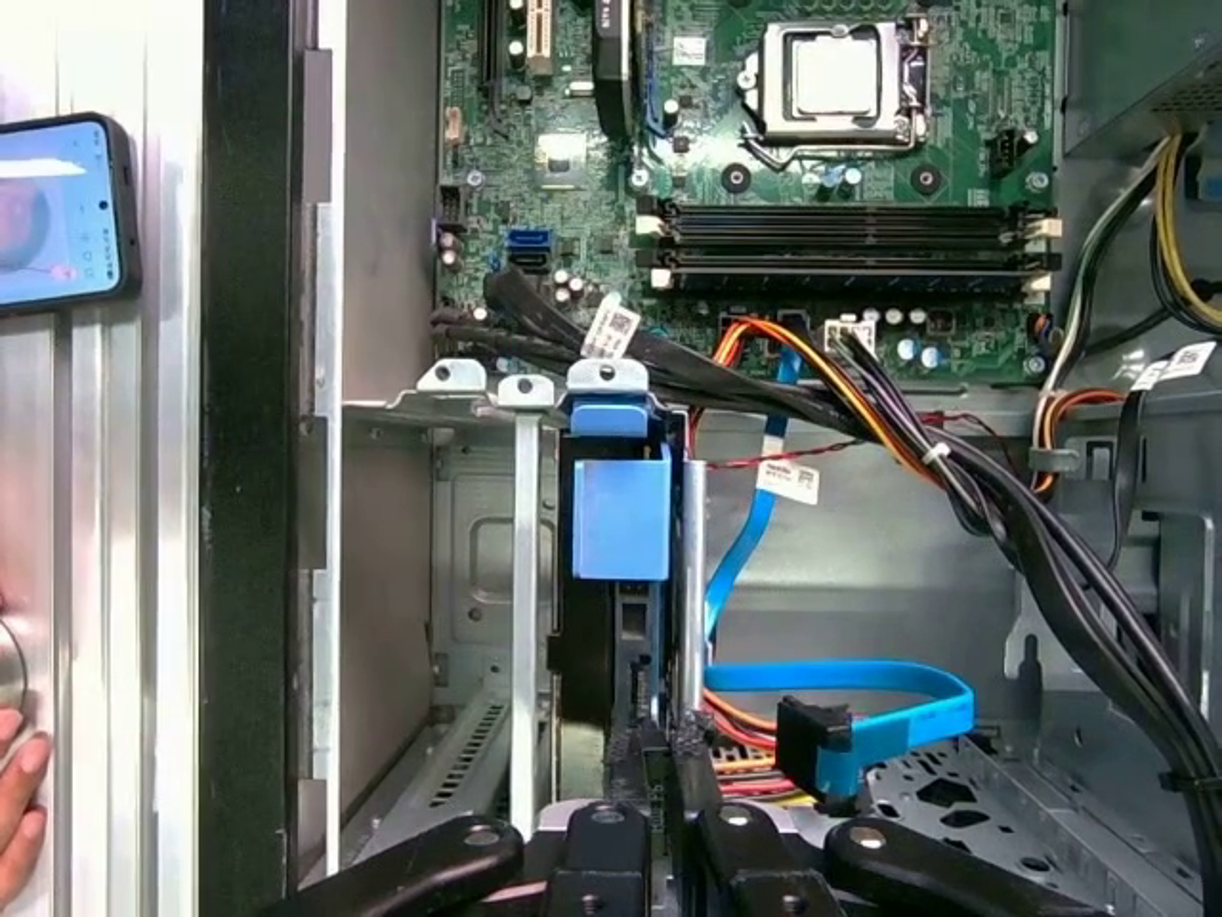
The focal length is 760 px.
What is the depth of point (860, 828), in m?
0.106
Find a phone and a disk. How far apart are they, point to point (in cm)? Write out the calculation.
Phone: pixel (67, 211), depth ≈ 31.7 cm
Disk: pixel (621, 574), depth ≈ 16.5 cm
Difference in the image plane ≈ 26.7 cm
Depth difference = 31.7 − 16.5 = 15.2 cm
Distance = √(difference in the image plane² + depth difference²) = √(26.7² + 15.2²) = 30.7 cm
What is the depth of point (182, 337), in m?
0.330
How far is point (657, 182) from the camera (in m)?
0.301
